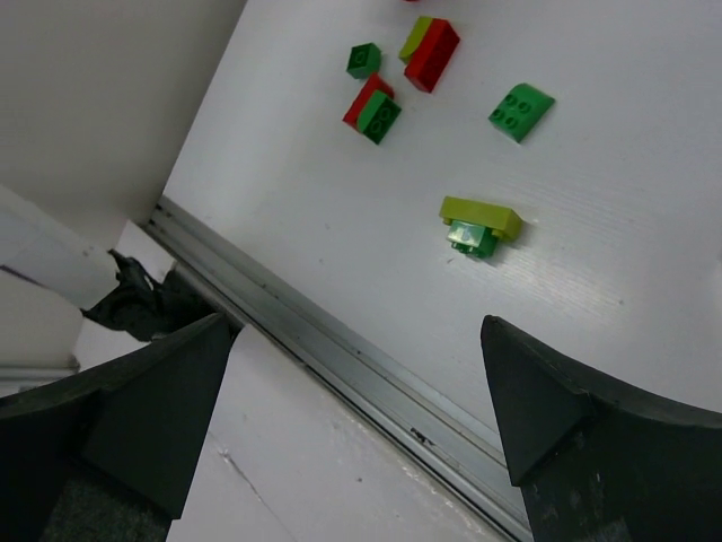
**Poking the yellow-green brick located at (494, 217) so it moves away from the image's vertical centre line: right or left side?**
Left

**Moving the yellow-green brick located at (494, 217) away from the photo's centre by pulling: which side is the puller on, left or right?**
Right

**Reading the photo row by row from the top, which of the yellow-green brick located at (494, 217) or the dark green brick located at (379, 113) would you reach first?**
The dark green brick

